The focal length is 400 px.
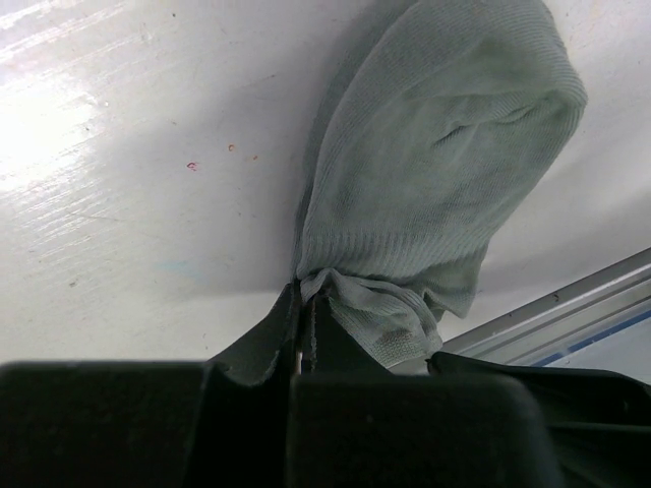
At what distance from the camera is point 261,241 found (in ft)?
0.440

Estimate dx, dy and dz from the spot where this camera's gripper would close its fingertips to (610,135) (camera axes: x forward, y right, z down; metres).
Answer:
(0.002, 0.116, -0.060)

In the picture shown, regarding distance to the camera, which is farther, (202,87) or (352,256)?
(352,256)

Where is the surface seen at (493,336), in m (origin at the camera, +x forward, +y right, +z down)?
(0.232, 0.099, 0.052)

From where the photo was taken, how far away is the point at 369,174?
12.3 cm

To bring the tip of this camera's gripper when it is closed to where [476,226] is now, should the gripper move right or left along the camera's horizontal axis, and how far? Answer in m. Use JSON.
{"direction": "right", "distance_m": 0.062}

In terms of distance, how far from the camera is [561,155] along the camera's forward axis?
150 mm

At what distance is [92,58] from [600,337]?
0.328m

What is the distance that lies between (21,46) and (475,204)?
0.433 feet

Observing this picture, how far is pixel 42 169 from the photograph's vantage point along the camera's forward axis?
98 mm

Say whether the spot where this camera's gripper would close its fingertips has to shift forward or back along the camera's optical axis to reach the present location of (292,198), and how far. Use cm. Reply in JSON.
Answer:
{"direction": "back", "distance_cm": 2.3}

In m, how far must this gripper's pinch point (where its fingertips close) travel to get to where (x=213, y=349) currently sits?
0.049

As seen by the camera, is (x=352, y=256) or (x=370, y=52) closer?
(x=370, y=52)

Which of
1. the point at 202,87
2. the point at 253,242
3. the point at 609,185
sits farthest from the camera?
the point at 609,185

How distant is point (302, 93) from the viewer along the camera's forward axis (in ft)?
0.344

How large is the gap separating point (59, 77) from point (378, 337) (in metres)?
0.125

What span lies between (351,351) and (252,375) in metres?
0.025

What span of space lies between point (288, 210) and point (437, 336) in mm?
79

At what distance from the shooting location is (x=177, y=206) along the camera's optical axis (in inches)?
4.57

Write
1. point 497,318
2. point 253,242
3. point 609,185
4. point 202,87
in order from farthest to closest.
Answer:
point 497,318 > point 609,185 > point 253,242 > point 202,87

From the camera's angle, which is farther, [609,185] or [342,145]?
[609,185]

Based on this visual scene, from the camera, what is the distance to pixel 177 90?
96mm

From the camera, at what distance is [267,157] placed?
0.114m

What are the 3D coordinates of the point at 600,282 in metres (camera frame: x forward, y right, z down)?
(0.231, 0.162, 0.021)

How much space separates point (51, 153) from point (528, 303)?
0.227 metres

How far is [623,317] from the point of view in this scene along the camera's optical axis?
0.271m

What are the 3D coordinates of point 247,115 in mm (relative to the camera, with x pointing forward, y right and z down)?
(105, -20, -35)
